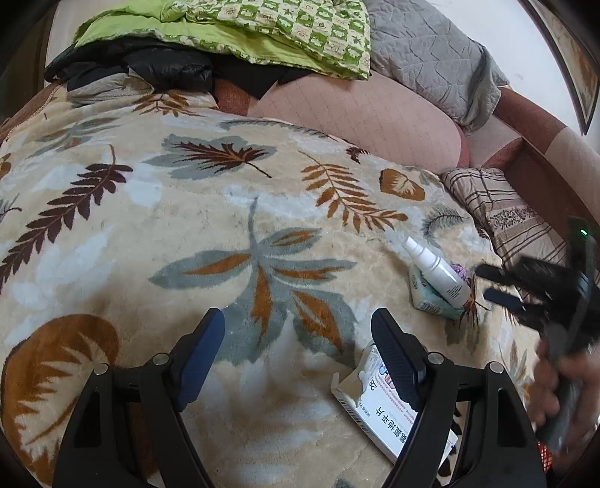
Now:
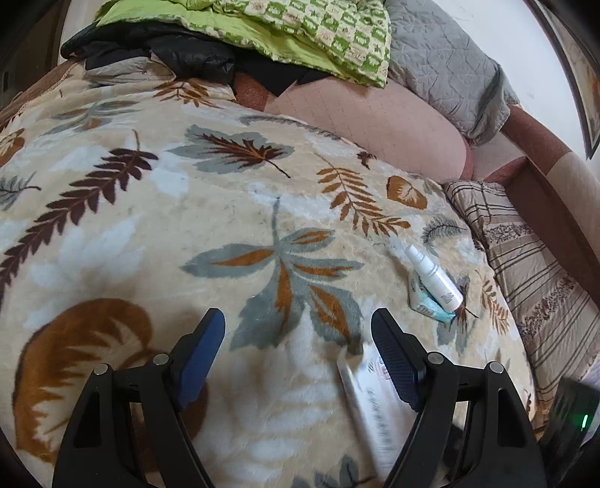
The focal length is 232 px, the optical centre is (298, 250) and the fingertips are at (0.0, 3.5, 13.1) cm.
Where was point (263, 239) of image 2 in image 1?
[238, 243]
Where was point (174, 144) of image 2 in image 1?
[151, 155]
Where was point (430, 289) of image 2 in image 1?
[434, 284]
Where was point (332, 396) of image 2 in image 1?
[322, 416]
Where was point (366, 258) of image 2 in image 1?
[359, 256]
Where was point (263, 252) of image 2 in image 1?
[239, 257]
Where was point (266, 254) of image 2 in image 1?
[241, 259]
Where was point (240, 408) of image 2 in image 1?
[214, 430]
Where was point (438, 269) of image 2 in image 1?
[440, 262]
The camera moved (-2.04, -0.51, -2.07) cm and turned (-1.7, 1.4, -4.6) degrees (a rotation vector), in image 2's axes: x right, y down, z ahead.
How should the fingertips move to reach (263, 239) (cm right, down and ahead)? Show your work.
In image 1: (238, 243)
Lens distortion: small
Corrected for the turn = (238, 243) rotated by (1.7, -1.4, 4.6) degrees = (233, 231)
Parallax in x = 233 − 263 = -30 px
Pixels from centre = 233 − 298 = -65 px
Depth = (focal length × move right − pixels from centre × move ahead) / parallax = (232 × (-2.04) − (-65) × (-2.07)) / (-30) = (-473.28 − 134.55) / (-30) = -607.83 / (-30) = 20.3 cm
Right of the camera = (x − centre x) × depth / focal length = (263 − 298) × 20.3 / 232 = -3.1 cm
Down from the camera = (y − centre y) × depth / focal length = (239 − 250) × 20.3 / 232 = -1.0 cm
From the fingertips = (right, down, depth) − fingertips = (-3.1, -1.0, 20.3) − (0.0, 3.5, 13.1) = (-3.1, -4.5, 7.2) cm
Is that point where the fingertips would close? no
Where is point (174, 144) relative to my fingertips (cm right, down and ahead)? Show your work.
In image 1: (151, 155)
Lens distortion: too large to triangulate
Estimated depth ≈ 22.9 cm
Right of the camera ≈ -15.0 cm
Down from the camera ≈ -12.8 cm
From the fingertips = (right, down, depth) − fingertips = (-15.0, -12.8, 22.9) − (0.0, 3.5, 13.1) = (-15.0, -16.3, 9.8) cm
Is that point where the fingertips would close? no
